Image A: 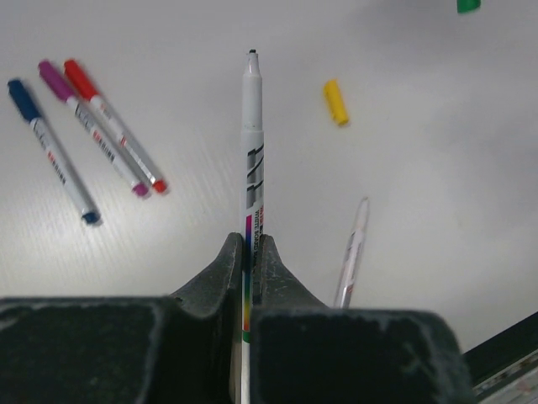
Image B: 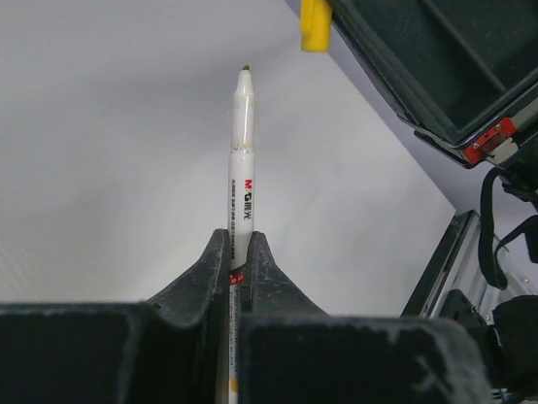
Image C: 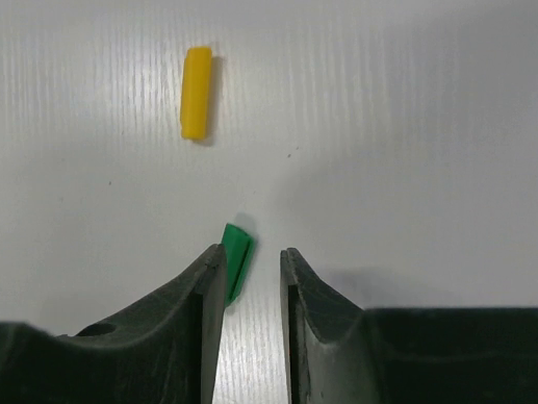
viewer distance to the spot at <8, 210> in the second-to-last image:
11 inches.
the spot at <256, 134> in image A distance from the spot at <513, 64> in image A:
13 inches.
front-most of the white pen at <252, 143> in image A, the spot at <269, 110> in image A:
The white pen at <252, 143> in image A.
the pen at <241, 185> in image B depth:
5 inches.
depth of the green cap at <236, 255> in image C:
7 inches.
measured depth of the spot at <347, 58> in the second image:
25 inches.
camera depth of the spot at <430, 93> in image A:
12 inches.
